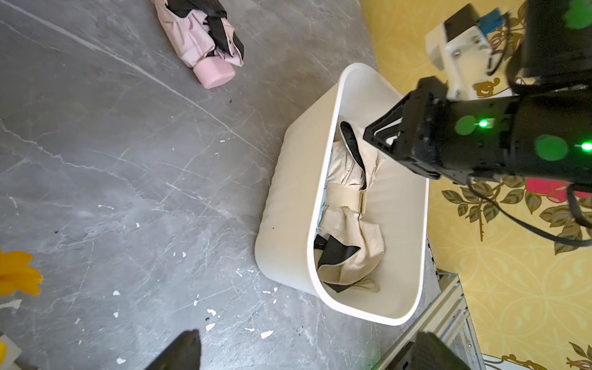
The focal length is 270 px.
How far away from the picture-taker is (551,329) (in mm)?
487

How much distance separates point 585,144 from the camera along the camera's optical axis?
15.3cm

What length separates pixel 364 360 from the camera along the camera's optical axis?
0.407 m

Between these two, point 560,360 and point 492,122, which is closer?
point 492,122

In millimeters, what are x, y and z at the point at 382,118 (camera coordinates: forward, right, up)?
(295, 94, 67)

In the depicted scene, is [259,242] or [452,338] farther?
[452,338]

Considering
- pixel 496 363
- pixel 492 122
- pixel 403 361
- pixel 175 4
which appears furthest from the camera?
pixel 496 363

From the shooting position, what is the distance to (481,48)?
0.801 feet

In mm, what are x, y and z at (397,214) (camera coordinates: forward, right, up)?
(345, 132, -36)

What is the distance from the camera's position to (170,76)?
32.0cm

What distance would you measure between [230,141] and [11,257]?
23.7cm

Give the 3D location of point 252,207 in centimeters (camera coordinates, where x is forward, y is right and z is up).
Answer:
(34.6, -5.5, -2.7)

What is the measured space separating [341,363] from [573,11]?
0.414 metres

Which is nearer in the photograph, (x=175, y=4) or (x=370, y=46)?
(x=175, y=4)

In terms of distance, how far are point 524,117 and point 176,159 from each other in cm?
31.3

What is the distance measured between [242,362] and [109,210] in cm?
20.7

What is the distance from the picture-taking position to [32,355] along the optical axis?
8.42 inches

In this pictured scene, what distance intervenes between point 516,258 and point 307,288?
0.505 metres

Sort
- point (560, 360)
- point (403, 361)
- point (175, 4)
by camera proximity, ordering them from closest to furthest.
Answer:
point (175, 4) → point (403, 361) → point (560, 360)

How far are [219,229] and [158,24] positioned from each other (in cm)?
23.3

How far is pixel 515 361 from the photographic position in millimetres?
548

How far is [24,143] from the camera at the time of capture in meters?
0.237

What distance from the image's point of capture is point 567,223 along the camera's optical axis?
0.444 metres
